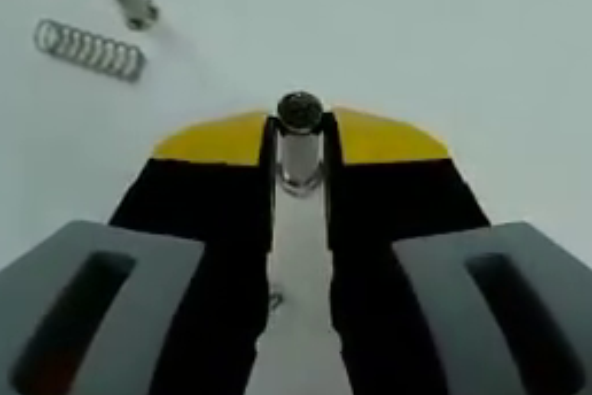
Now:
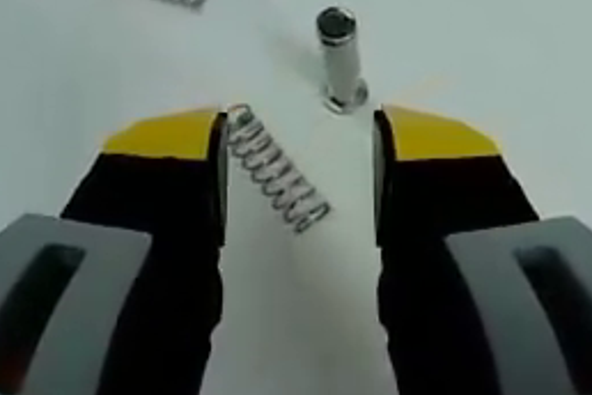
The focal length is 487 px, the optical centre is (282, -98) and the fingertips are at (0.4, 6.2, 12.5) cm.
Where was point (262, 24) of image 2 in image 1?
[207, 95]
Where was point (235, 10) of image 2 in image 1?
[175, 81]
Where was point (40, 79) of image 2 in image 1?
out of view
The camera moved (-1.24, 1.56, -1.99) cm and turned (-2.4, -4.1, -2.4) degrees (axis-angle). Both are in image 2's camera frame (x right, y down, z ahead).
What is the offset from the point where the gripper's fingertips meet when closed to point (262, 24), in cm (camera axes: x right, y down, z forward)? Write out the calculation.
Same point in image 1: (207, 95)
Lens distortion: too large to triangulate
Depth ≈ 20.1 cm
Right of the camera = (x - centre x) · depth / focal length = (262 - 282) · 20.1 / 487 = -0.8 cm
Down from the camera = (y - centre y) · depth / focal length = (24 - (-98)) · 20.1 / 487 = 5.0 cm
Offset = (right, down, depth) - fingertips = (-0.8, 5.0, 20.1) - (0.4, 6.2, 12.5) = (-1.2, -1.2, 7.6) cm
Between the fingers? no
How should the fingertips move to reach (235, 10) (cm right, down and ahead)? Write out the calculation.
Same point in image 1: (175, 81)
Lens distortion: too large to triangulate
Depth ≈ 20.8 cm
Right of the camera = (x - centre x) · depth / focal length = (235 - 282) · 20.8 / 487 = -2.0 cm
Down from the camera = (y - centre y) · depth / focal length = (10 - (-98)) · 20.8 / 487 = 4.6 cm
Offset = (right, down, depth) - fingertips = (-2.0, 4.6, 20.8) - (0.4, 6.2, 12.5) = (-2.4, -1.6, 8.3) cm
Between the fingers? no
